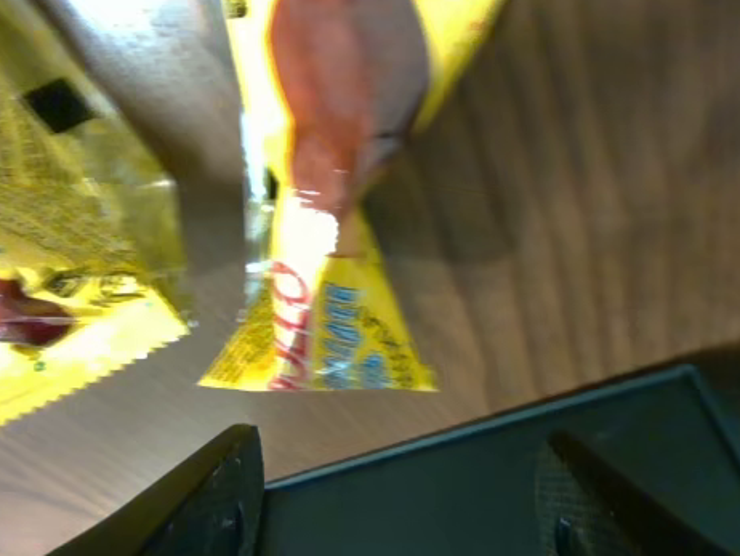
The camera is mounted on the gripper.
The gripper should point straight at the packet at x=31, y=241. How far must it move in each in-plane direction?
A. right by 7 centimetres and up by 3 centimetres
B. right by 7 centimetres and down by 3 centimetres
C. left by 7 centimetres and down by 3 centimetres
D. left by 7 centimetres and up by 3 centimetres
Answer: D.
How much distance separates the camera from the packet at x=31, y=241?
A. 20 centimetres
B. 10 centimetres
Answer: B.
